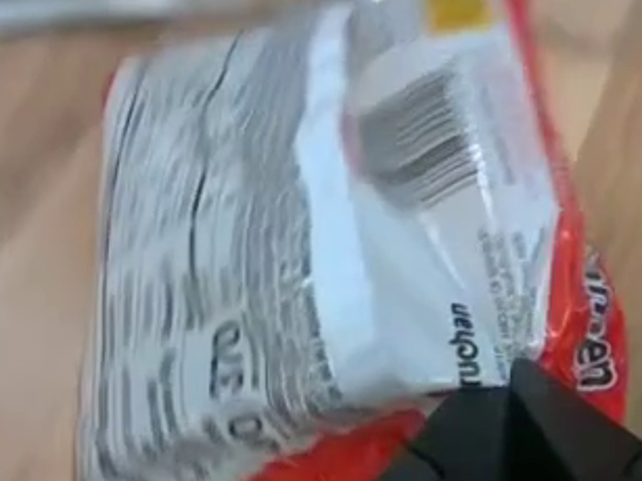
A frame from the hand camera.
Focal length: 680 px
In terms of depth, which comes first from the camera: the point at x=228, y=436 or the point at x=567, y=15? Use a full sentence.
Of the two, the point at x=228, y=436 and the point at x=567, y=15, the one nearest the camera is the point at x=228, y=436.
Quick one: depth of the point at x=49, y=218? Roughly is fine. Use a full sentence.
Relative to the camera, the point at x=49, y=218 sits at a depth of 20 centimetres.
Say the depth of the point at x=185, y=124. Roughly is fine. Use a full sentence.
The point at x=185, y=124 appears at a camera distance of 16 centimetres.
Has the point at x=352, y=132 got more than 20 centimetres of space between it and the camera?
No.
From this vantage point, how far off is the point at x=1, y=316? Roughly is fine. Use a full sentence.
Seen from the camera, the point at x=1, y=316 lies at a depth of 19 centimetres.
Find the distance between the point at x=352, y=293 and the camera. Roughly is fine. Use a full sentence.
From the lens, the point at x=352, y=293 is about 11 centimetres away.
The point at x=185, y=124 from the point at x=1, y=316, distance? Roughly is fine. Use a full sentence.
The segment joining the point at x=185, y=124 and the point at x=1, y=316 has a length of 7 centimetres.
